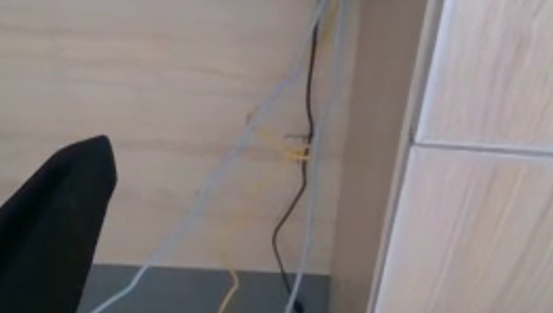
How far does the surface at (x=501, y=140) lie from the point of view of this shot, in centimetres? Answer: 44.3
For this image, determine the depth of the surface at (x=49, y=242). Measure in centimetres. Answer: 10.9
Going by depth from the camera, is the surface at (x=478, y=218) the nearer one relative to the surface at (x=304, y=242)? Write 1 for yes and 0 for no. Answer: 1
